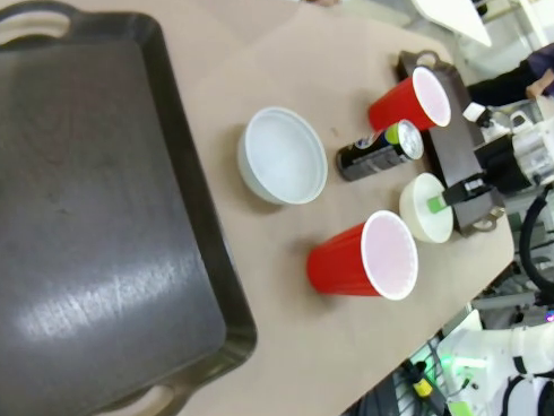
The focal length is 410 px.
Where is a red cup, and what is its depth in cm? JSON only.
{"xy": [420, 100], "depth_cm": 55.1}
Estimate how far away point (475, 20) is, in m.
1.215
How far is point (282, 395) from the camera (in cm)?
44.3
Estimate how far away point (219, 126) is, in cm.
43.9
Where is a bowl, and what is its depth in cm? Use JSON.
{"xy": [282, 154], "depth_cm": 47.9}
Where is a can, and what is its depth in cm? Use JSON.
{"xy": [395, 146], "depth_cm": 48.1}
